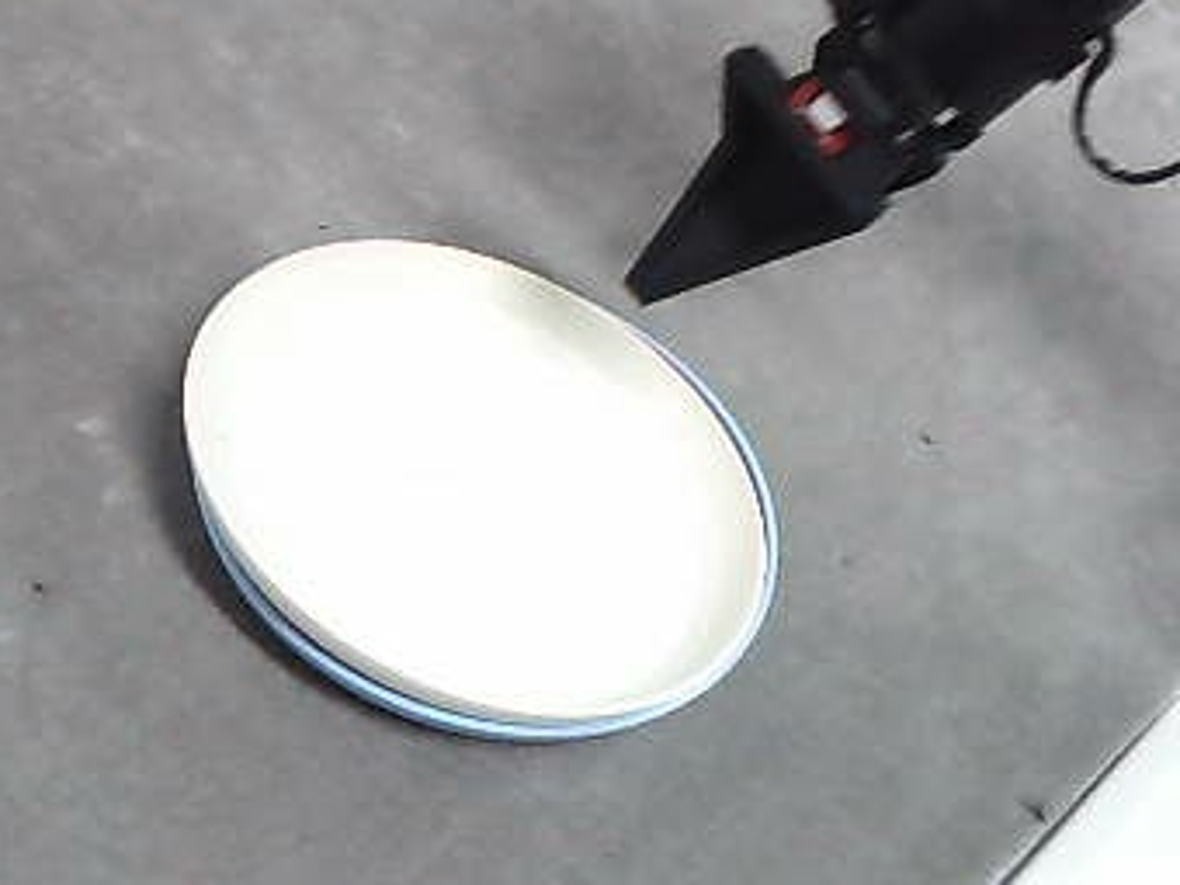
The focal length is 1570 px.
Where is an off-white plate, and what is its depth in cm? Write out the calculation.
Location: (477, 484)
Endpoints: (194, 340), (743, 653)
Apparent size = sqrt((743 - 194)^2 + (653 - 340)^2) = 632 px
Real size: about 20.3 cm
Depth = focal length * real size / apparent size = 1570 * 20.3 / 632 = 50.4 cm
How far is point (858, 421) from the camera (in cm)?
61.6
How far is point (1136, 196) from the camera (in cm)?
74.5
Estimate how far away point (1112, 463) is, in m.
0.632
